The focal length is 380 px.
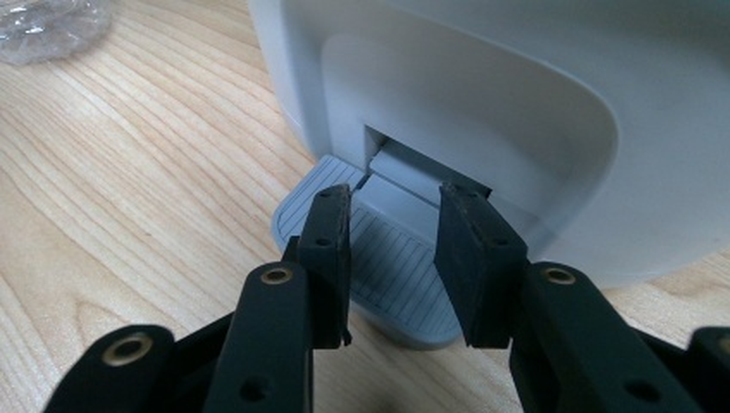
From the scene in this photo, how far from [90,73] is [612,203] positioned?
21.1 centimetres

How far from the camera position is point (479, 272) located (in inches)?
2.80

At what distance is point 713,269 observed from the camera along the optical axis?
0.12m

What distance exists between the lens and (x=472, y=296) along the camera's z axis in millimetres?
74

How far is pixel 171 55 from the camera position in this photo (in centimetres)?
17.8

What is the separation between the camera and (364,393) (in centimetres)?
10.2

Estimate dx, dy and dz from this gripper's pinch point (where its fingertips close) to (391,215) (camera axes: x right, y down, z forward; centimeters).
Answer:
(0.0, -0.3, 0.5)

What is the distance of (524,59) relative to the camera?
0.06 meters

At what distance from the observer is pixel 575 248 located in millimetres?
96

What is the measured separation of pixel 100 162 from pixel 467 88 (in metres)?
0.14

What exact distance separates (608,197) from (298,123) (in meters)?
0.09

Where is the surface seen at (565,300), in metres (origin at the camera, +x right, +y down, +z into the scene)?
(0.033, 0.015, 0.060)

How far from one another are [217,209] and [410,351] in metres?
0.08

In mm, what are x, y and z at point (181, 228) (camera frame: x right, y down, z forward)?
(-63, 8, 129)

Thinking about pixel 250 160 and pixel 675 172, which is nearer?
pixel 675 172

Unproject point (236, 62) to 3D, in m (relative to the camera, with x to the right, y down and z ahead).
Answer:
(-0.060, -0.067, 0.175)

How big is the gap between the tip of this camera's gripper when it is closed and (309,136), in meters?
0.04

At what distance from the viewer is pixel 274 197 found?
136 millimetres

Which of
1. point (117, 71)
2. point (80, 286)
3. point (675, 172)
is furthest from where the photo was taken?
point (117, 71)

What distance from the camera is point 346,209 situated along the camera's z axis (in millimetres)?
91

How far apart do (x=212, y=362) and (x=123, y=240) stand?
0.09 meters

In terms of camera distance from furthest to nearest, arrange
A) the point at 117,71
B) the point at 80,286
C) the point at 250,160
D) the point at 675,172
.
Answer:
the point at 117,71 → the point at 250,160 → the point at 80,286 → the point at 675,172

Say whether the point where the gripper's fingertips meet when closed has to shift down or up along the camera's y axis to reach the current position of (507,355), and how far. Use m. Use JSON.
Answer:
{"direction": "down", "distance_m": 0.036}

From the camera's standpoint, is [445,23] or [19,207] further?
[19,207]

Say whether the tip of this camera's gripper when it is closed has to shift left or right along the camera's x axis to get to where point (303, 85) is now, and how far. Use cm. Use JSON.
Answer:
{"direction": "left", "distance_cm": 2.7}

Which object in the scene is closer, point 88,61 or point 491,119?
point 491,119

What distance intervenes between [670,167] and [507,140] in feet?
0.09
